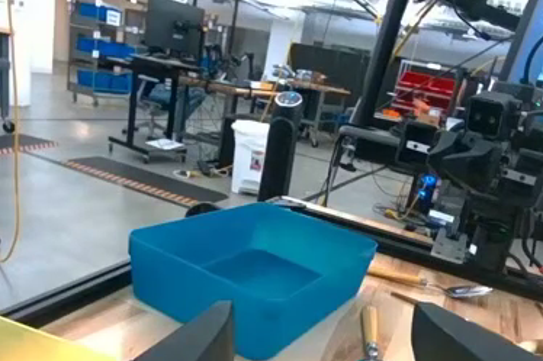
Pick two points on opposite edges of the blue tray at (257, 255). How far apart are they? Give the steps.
Real size: about 22.9 cm
Edges: (131, 233), (335, 308)
Apparent size = sqrt((335 - 131)^2 + (308 - 233)^2) = 217 px
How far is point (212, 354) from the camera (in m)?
0.081
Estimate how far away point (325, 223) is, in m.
0.621
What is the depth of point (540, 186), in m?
0.520
